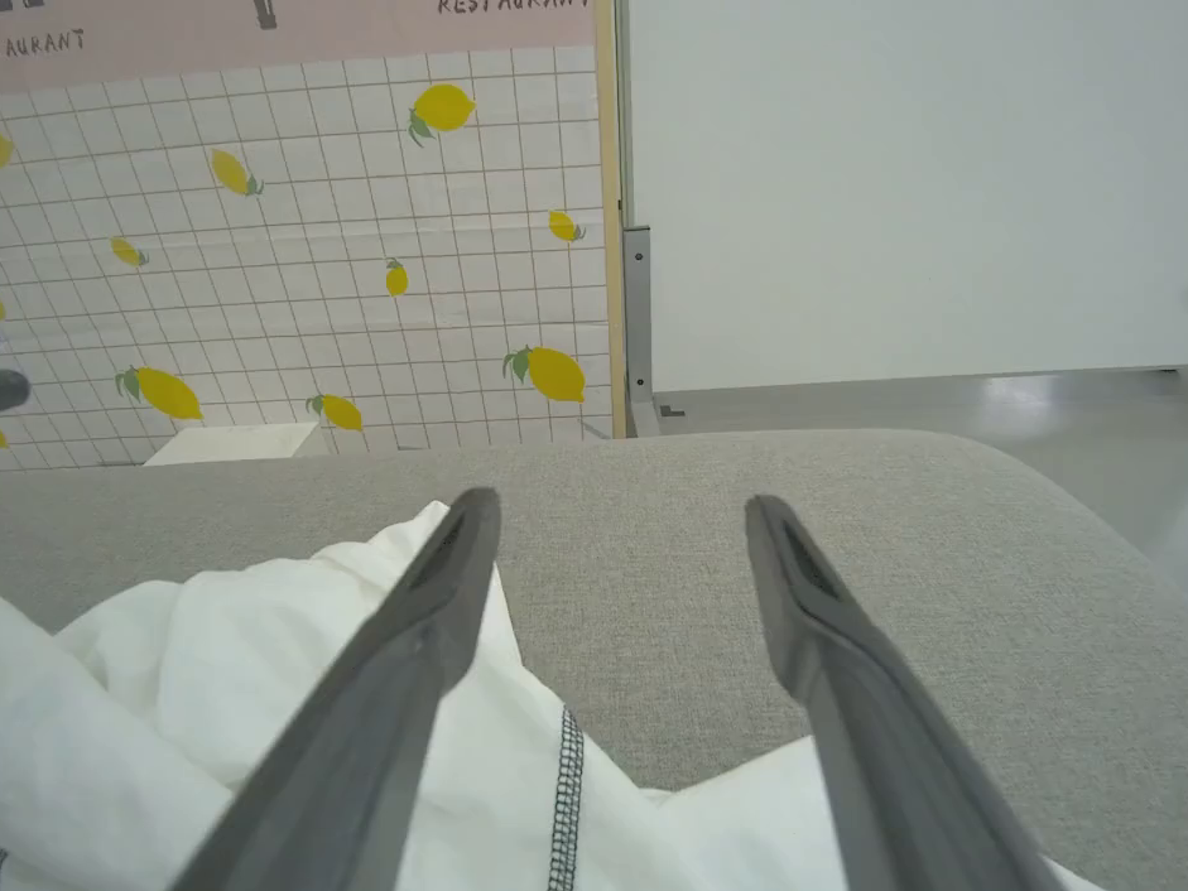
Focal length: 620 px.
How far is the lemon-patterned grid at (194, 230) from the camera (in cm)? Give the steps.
Real span ~ 48.7 cm
Opposite edges: (186, 75), (204, 422)
Span in pixels = sqrt((204 - 186)**2 + (422 - 75)**2) = 347 px
Depth = focal length * real span / span in pixels = 620 * 48.7 / 347 = 87.0 cm
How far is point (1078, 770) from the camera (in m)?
0.215
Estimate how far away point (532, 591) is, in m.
0.298
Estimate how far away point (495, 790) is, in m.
0.203
